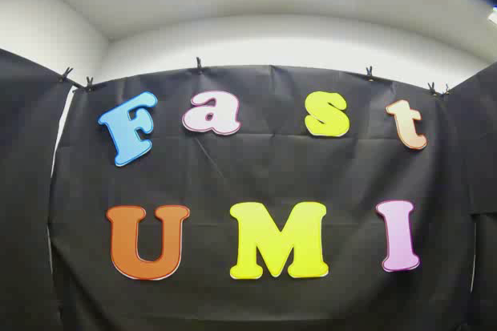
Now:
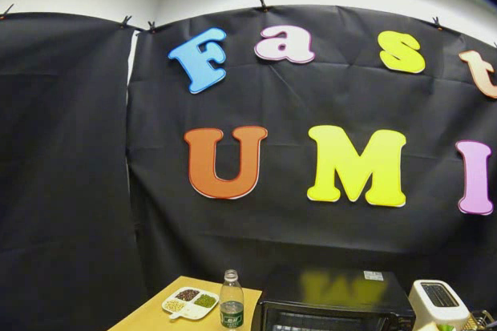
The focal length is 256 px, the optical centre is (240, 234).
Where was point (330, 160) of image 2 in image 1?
[251, 238]
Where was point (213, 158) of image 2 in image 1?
[136, 238]
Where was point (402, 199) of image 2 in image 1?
[324, 268]
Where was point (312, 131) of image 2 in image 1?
[233, 209]
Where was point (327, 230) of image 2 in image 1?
[252, 305]
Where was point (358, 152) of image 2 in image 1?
[279, 228]
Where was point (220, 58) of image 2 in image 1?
[148, 127]
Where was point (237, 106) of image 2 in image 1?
[160, 182]
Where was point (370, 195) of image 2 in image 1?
[293, 268]
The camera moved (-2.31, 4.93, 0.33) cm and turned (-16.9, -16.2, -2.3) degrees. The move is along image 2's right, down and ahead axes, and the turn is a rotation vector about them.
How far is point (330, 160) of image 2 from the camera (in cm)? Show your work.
Match in image 1: (251, 238)
Lens distortion: too large to triangulate
Depth by eye ≈ 79.6 cm
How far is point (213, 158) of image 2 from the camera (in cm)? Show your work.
Match in image 1: (136, 238)
Lens distortion: too large to triangulate
Depth by eye ≈ 88.5 cm
